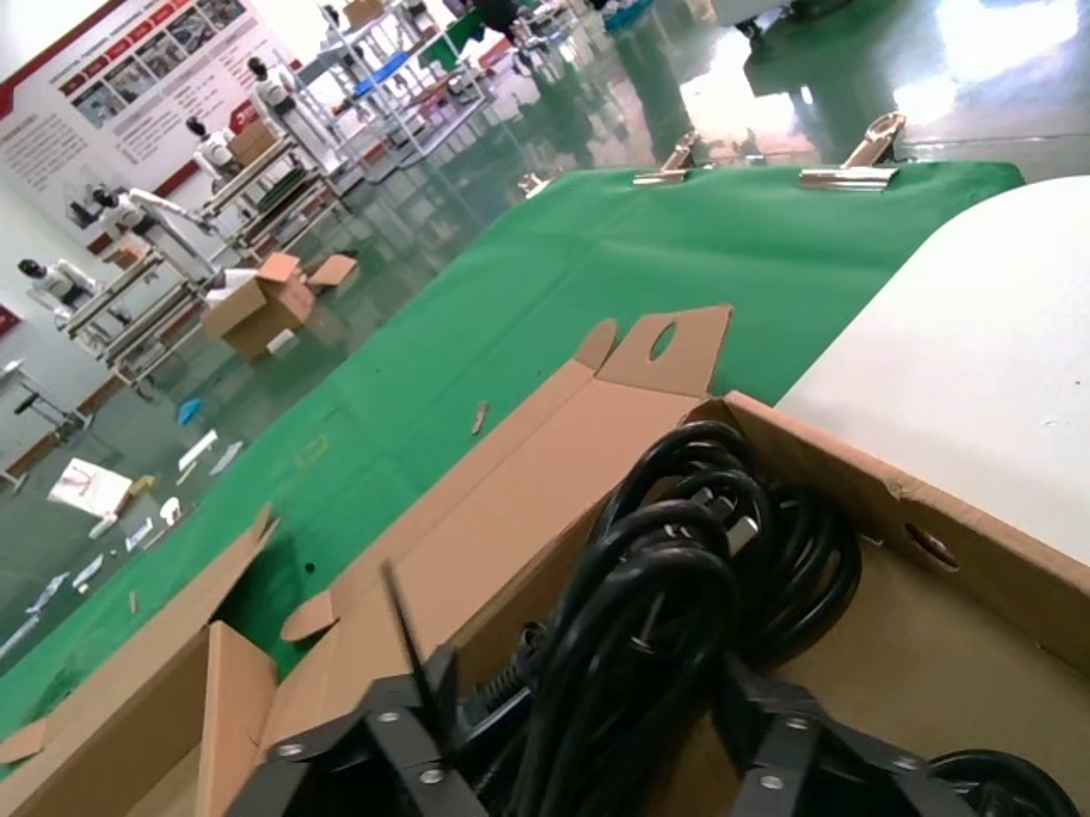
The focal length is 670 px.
The box located at (275,302) is approximately 36 cm in width.
Seen from the camera, the box located at (275,302) lies at a depth of 405 cm.
Based on the photo, the length of the box located at (275,302) is estimated at 60 cm.
